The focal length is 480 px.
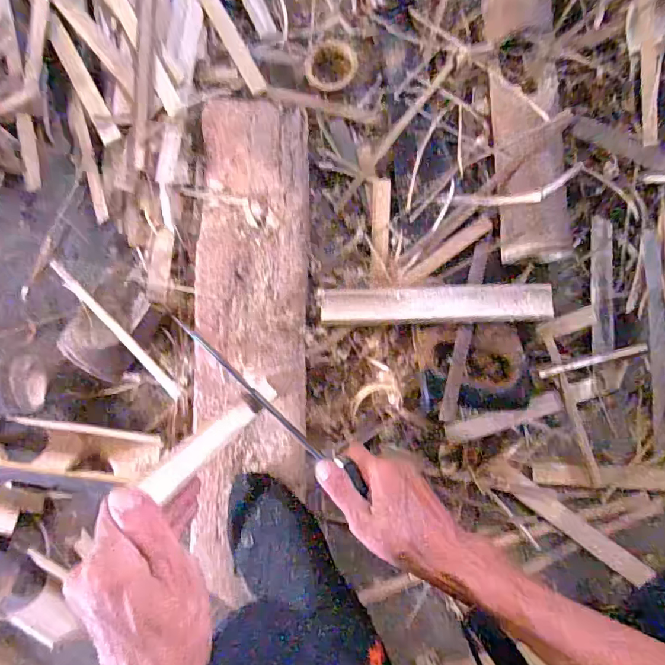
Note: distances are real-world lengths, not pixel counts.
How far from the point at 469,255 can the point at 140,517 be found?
1.311 feet

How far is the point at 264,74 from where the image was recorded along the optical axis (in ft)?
1.797

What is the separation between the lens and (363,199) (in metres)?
0.544

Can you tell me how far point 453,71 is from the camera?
534mm

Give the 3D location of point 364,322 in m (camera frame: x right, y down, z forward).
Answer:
(0.035, -0.011, 0.520)

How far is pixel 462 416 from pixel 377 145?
0.318 metres

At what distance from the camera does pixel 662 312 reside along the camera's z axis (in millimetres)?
509

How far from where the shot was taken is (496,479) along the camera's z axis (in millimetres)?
531

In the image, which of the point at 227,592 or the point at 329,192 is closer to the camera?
the point at 227,592

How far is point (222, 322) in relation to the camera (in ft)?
1.685

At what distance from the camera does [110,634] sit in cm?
24.6

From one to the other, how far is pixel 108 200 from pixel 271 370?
27.7 cm

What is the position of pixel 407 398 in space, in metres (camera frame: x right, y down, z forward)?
(0.083, 0.074, 0.531)

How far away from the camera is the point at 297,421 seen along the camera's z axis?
51.3 centimetres

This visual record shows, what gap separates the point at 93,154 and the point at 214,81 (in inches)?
6.39

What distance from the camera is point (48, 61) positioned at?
0.563m

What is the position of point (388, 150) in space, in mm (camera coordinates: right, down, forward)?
(63, -205, 538)

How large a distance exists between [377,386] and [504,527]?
21.2 centimetres

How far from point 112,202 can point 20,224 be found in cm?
13.5

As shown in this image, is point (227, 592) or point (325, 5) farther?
point (325, 5)
